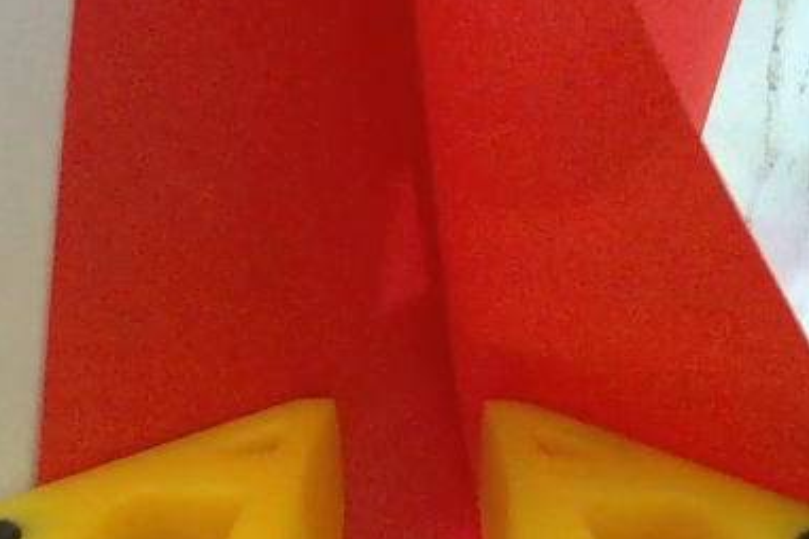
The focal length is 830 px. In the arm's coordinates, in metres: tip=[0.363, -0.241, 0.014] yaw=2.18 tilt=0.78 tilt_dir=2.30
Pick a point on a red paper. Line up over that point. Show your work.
Red paper: pixel (257, 102)
Where the gripper would land: (385, 424)
Offset right in the picture ~ -0.014 m
Offset up in the picture ~ 0.043 m
Picture right, in the arm's axes = (cos(yaw), sin(yaw)) = (cos(2.18), sin(2.18)) = (-0.572, 0.820)
Picture up, in the arm's axes = (-sin(yaw), cos(yaw)) = (-0.820, -0.572)
Move = offset right * picture right + offset up * picture up = -0.014 * (-0.572, 0.820) + 0.043 * (-0.820, -0.572) = (-0.027, -0.036) m
Goal = tip + move = (0.363, -0.241) + (-0.027, -0.036) = (0.336, -0.277) m
Length of the move = sqrt((-0.027)**2 + (-0.036)**2) = 0.045 m
Lined up to begin with (within 0.02 m)? 0.045 >= 0.02, so no
